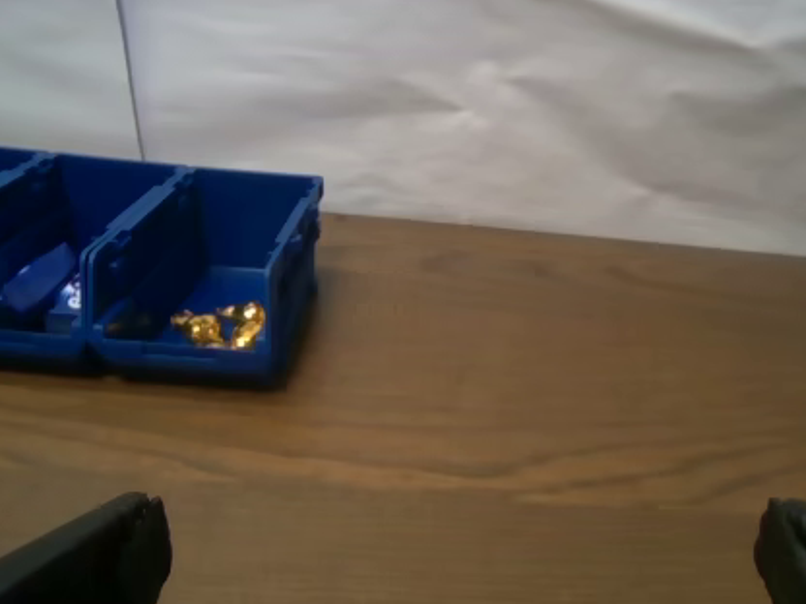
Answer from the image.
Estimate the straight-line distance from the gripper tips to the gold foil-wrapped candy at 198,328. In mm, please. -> Roughly 345 mm.
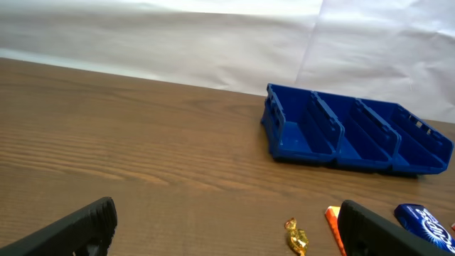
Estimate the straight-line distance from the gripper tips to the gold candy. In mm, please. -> Roughly 213 mm.
